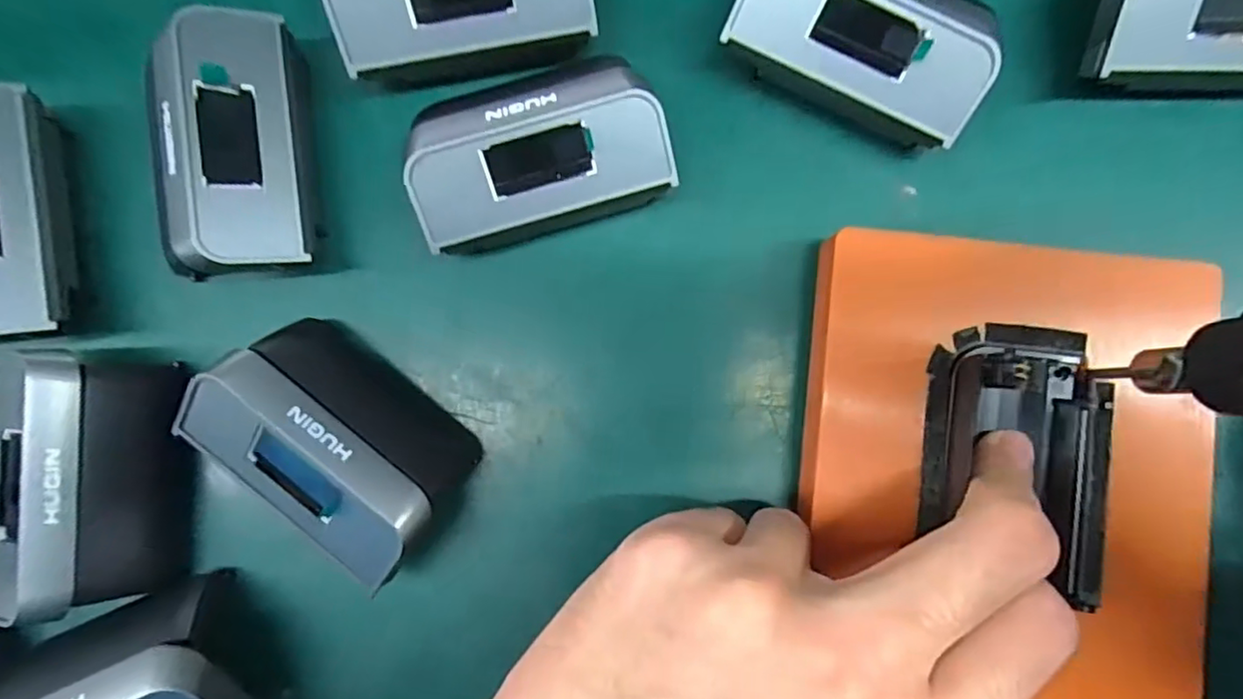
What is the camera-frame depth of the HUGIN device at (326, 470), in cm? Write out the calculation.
Edges: (210, 367), (421, 535)
True span parallel to the image plane ≈ 7.9 cm
Apparent span = √((421 − 210)² + (535 − 367)²) = 270 px
Focal length ≈ 600 px
Distance from the camera = focal length × true span / apparent span = 600 × 7.9 / 270 = 17.6 cm
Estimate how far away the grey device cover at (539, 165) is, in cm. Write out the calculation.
Edges: (405, 191), (665, 113)
True span parallel to the image plane ≈ 8.0 cm
Apparent span = √((665 − 405)² + (191 − 113)²) = 271 px
Distance from the camera = focal length × true span / apparent span = 600 × 8.0 / 271 = 17.7 cm
